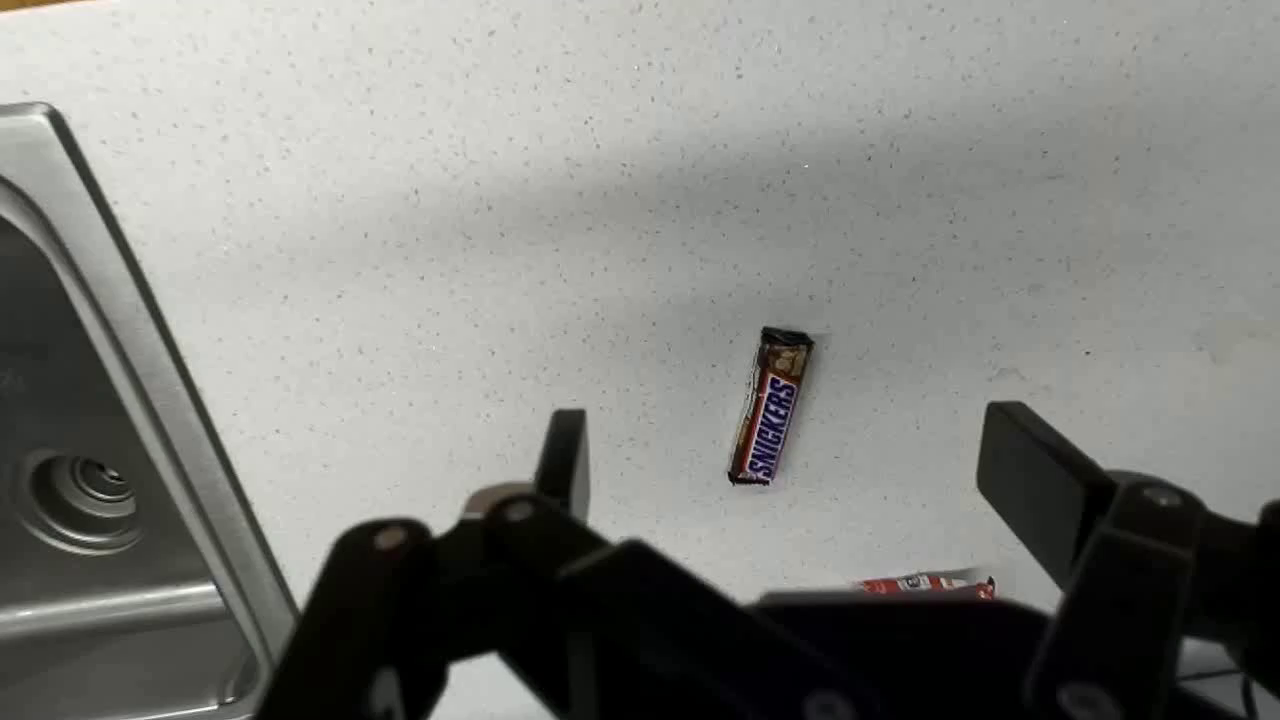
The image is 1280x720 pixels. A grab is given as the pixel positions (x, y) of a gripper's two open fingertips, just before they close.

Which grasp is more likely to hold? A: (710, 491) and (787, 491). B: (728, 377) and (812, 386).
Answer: B

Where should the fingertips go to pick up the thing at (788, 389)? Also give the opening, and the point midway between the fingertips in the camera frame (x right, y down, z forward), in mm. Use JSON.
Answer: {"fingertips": [[729, 402], [799, 409]], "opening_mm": 48, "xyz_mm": [78, 36, 485]}

